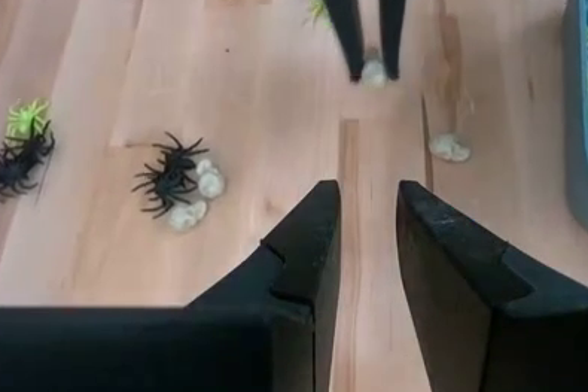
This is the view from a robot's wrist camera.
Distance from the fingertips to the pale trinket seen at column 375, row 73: 132 mm.
